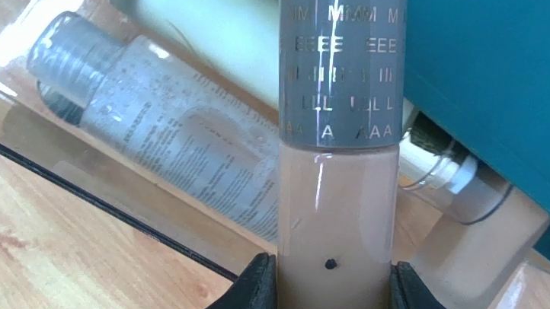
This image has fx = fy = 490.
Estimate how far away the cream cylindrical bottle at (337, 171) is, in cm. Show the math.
Real span ≈ 2.9 cm
Opposite edges: (279, 171), (397, 172)
Span in pixels = √((397 − 279)² + (172 − 171)²) = 118 px
Distance = focal length × real span / span in pixels = 490 × 2.9 / 118 = 12.0 cm
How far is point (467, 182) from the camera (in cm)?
20.1
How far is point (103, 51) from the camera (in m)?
0.167
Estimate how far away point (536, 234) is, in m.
0.227
